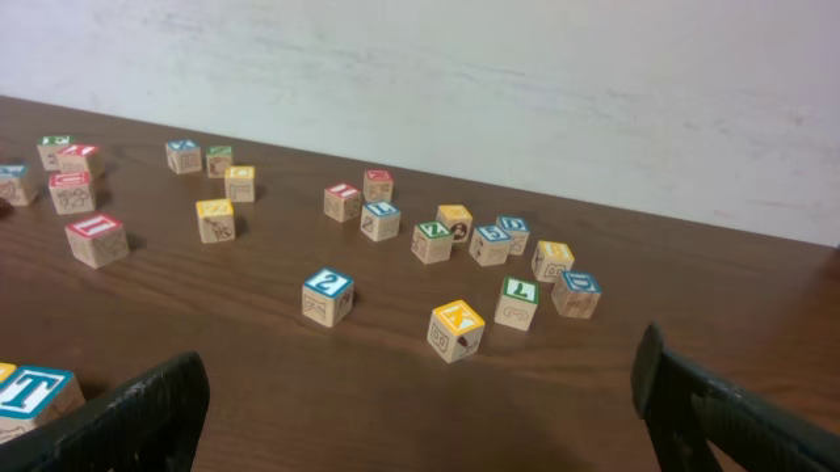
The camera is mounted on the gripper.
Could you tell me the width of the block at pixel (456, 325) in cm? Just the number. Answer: 4.5
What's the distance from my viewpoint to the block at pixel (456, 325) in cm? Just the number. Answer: 31.3
